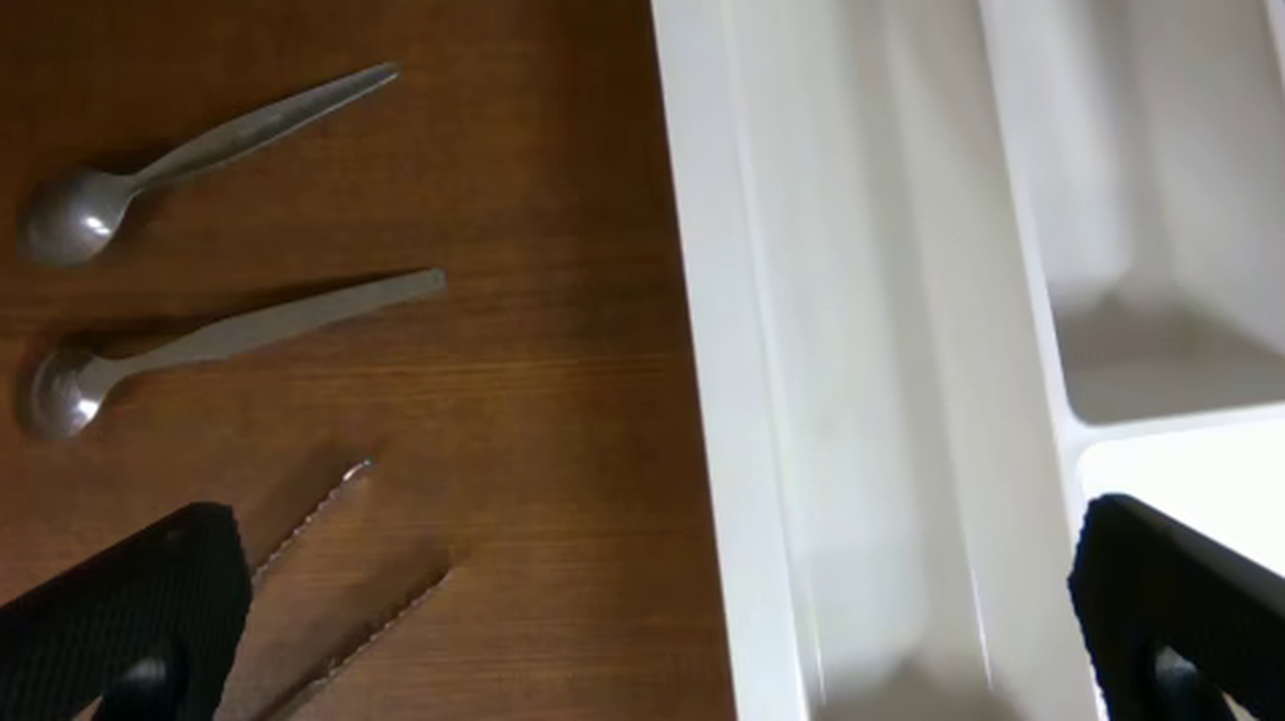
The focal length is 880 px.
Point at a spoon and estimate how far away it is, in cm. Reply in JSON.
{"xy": [79, 206], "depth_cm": 26.9}
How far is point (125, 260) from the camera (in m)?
0.28
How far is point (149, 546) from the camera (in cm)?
8.0
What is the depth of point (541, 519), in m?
0.27
